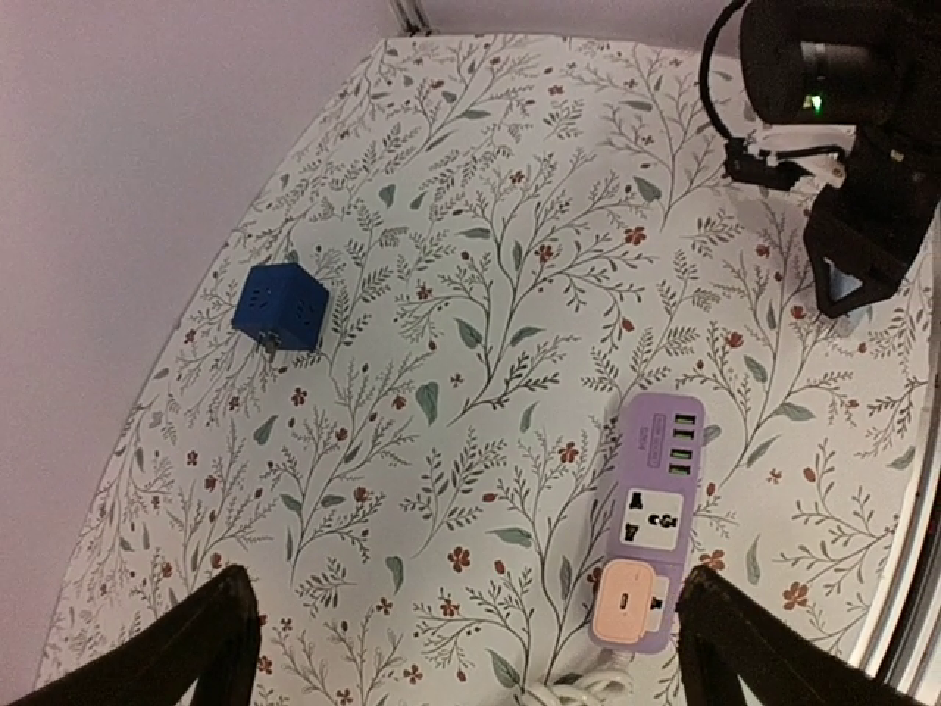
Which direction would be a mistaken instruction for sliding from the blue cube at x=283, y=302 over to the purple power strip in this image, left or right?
Left.
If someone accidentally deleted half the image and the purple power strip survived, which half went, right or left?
Left.
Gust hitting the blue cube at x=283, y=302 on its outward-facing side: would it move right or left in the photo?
Right.
